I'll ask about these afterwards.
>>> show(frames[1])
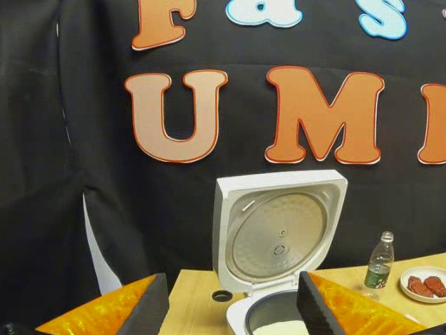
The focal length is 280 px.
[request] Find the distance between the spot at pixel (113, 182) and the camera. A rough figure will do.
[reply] 93cm
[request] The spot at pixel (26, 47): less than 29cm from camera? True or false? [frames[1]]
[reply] False
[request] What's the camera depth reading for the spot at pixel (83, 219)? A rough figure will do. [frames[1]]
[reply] 89cm
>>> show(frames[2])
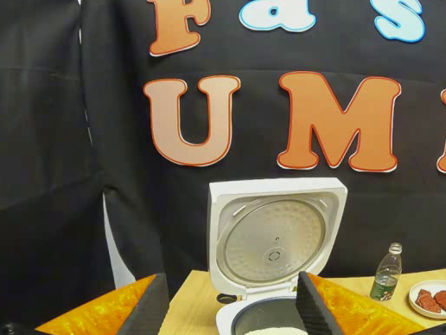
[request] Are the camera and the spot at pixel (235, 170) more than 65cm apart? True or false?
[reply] True
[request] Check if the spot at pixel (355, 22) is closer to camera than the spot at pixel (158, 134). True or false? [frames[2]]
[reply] True
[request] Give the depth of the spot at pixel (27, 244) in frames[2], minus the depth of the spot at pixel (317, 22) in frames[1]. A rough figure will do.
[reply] -12cm
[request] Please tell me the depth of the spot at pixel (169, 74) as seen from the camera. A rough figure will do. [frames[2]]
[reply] 84cm
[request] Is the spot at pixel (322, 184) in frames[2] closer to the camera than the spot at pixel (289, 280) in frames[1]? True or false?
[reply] True
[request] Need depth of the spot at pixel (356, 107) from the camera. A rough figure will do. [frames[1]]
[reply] 74cm
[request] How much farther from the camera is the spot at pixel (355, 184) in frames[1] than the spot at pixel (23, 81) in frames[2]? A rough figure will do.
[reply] 18cm
